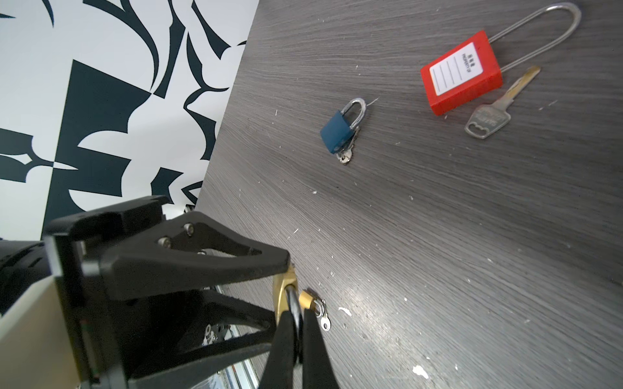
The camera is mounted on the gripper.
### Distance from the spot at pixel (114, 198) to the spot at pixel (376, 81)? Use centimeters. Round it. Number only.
66

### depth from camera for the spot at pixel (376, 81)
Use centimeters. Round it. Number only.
25

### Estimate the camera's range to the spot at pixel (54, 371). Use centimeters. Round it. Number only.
9

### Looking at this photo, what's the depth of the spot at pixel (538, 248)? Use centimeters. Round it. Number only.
14

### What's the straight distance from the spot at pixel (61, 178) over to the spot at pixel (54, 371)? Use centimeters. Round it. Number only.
60

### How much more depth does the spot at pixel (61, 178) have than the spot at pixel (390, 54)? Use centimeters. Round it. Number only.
26

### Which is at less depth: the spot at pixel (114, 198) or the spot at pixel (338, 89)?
spot at pixel (338, 89)

